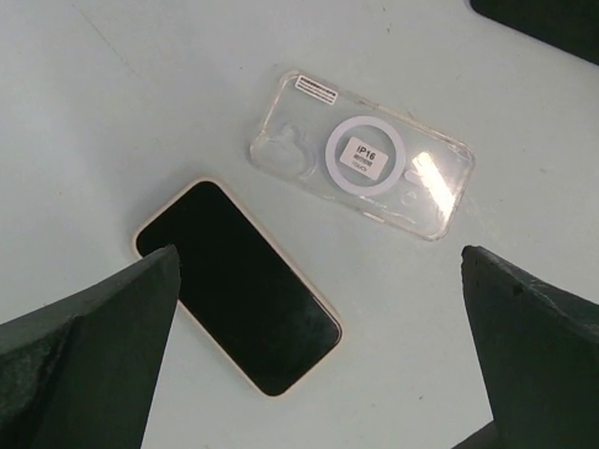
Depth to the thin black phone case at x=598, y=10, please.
~0.361 metres
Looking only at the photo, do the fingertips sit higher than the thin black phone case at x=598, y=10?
No
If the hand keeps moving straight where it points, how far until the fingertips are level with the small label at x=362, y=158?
~0.156 metres
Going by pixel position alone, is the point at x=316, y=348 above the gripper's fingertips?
No
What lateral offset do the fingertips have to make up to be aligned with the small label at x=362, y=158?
0.029 metres right
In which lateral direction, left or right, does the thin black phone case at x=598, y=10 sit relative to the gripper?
Right
